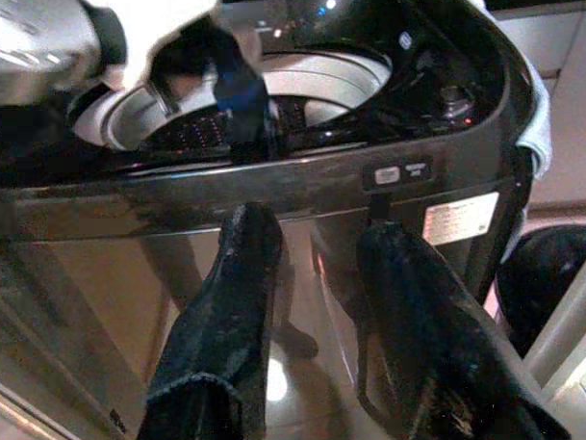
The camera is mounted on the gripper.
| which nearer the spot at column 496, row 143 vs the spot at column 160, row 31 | The spot at column 160, row 31 |
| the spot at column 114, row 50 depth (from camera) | 8.9 inches |
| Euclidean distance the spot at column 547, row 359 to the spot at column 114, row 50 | 17.6 inches |
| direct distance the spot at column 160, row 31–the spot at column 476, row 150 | 8.9 inches |
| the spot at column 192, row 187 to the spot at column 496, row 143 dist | 8.9 inches |
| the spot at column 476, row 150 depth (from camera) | 11.1 inches |
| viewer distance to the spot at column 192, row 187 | 11.4 inches |
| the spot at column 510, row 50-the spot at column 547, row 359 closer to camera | The spot at column 510, row 50 |
